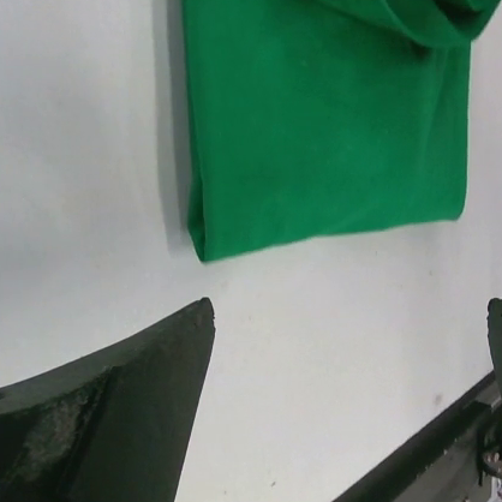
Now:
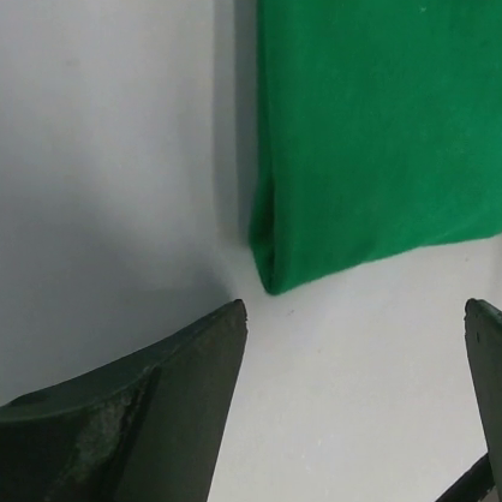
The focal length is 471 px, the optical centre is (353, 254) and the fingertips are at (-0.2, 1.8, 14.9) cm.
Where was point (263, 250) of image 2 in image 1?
[197, 232]
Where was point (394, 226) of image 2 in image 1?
[298, 217]
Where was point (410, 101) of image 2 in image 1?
[301, 126]
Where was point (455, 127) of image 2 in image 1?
[338, 143]
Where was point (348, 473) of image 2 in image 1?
[286, 427]
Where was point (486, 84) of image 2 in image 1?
[361, 114]
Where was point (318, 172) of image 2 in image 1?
[234, 175]
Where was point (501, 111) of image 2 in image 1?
[375, 132]
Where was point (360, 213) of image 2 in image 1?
[268, 205]
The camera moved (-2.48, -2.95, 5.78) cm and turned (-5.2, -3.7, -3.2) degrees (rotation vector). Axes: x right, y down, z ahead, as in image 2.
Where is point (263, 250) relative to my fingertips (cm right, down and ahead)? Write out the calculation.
Match in image 1: (197, 232)
Lens distortion: small
Without the rotation = (197, 232) rotated by (5.2, 3.7, 3.2) degrees = (231, 182)
Disparity in y = 182 - 250 = -68 px
Pixels from centre = 182 - 254 = -72 px
Depth = (focal length * move down - pixels from centre * move ahead) / disparity = (471 * (-2.95) - (-72) * 5.78) / (-68) = (-1389.45 - (-416.16)) / (-68) = -973.29 / (-68) = 14.3 cm
Right of the camera = (x - centre x) * depth / focal length = (263 - 353) * 14.3 / 471 = -2.7 cm
Down from the camera = (y - centre y) * depth / focal length = (250 - 254) * 14.3 / 471 = -0.1 cm
Offset = (right, down, depth) - fingertips = (-2.7, -0.1, 14.3) - (-0.2, 1.8, 14.9) = (-2.5, -1.9, -0.6) cm
Between the fingers? maybe
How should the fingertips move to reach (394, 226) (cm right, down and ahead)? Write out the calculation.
Match in image 1: (298, 217)
Lens distortion: small
Without the rotation = (298, 217) rotated by (5.2, 3.7, 3.2) degrees = (332, 172)
Disparity in x = 332 - 394 = -62 px
Pixels from centre = 332 - 353 = -21 px
Depth = (focal length * move right - pixels from centre * move ahead) / disparity = (471 * (-2.48) - (-21) * 5.78) / (-62) = (-1168.08 - (-121.38)) / (-62) = -1046.7 / (-62) = 16.9 cm
Right of the camera = (x - centre x) * depth / focal length = (394 - 353) * 16.9 / 471 = 1.5 cm
Down from the camera = (y - centre y) * depth / focal length = (226 - 254) * 16.9 / 471 = -1.0 cm
Offset = (right, down, depth) - fingertips = (1.5, -1.0, 16.9) - (-0.2, 1.8, 14.9) = (1.7, -2.8, 2.0) cm
Between the fingers? no
